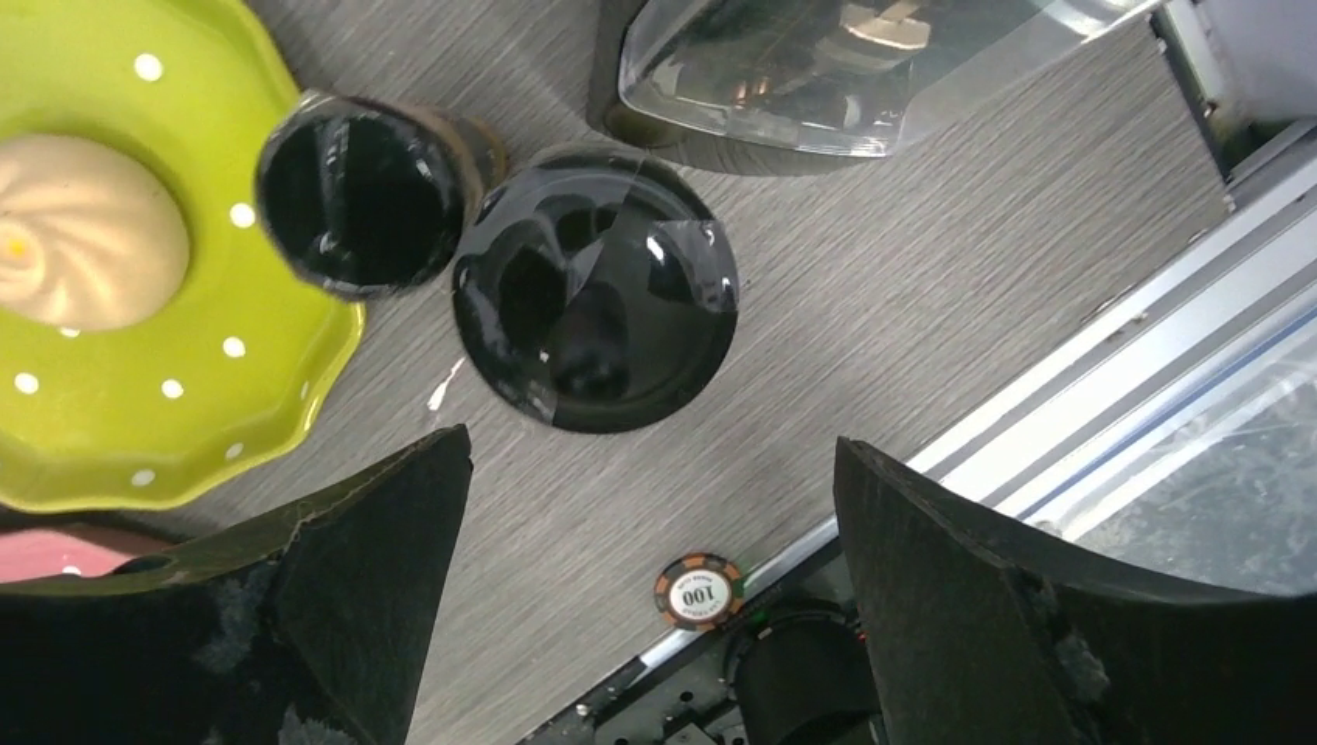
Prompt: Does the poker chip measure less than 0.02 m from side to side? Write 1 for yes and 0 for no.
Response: 0

